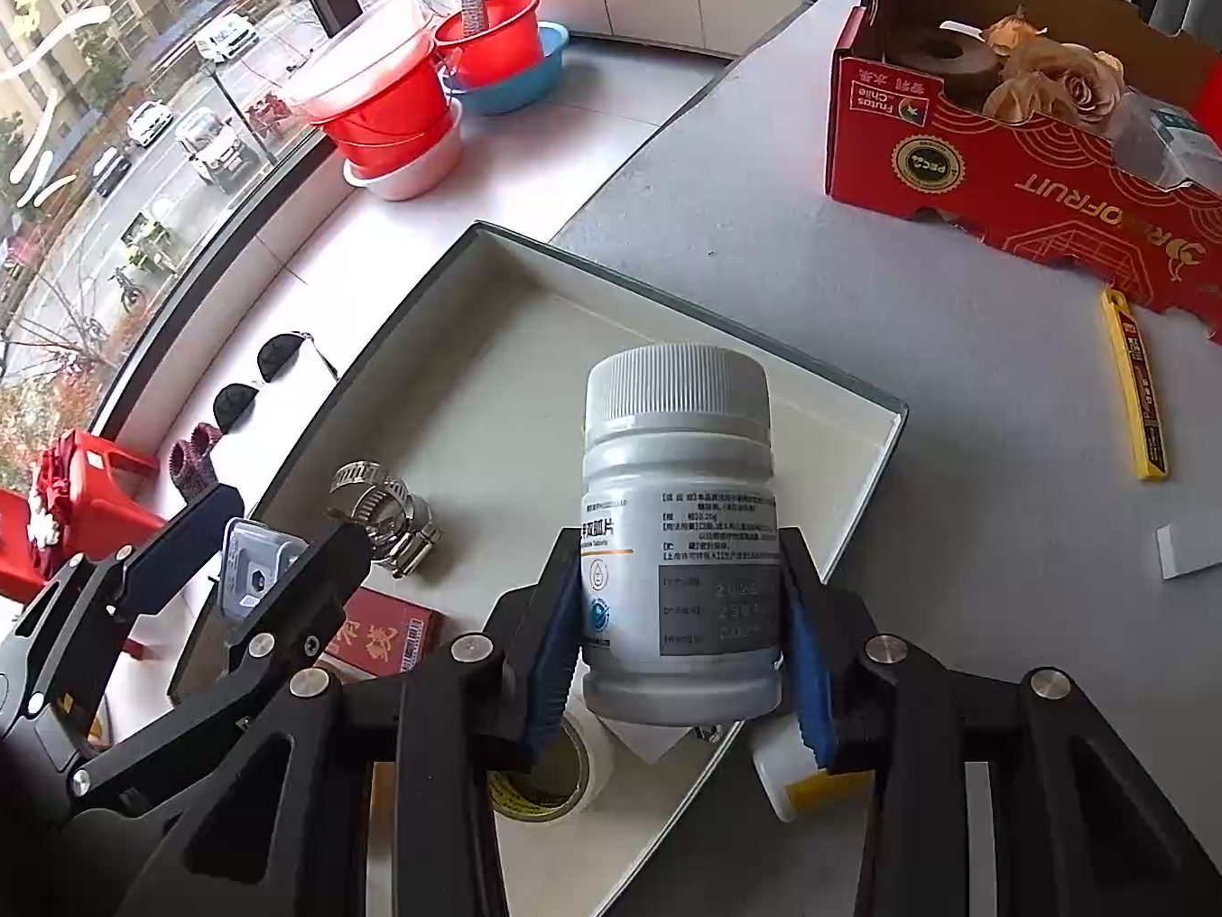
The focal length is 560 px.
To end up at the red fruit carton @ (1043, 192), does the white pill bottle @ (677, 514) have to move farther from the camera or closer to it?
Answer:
farther
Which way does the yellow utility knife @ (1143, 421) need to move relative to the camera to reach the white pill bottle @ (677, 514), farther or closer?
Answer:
closer
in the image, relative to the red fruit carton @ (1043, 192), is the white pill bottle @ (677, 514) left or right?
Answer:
left
